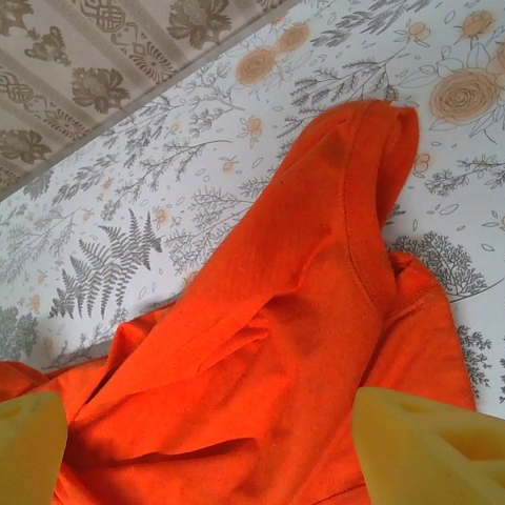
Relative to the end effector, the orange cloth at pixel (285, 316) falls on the right.
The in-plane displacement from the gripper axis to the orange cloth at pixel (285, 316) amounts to 5cm right and 8cm down.
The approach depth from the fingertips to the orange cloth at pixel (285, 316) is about 15cm.
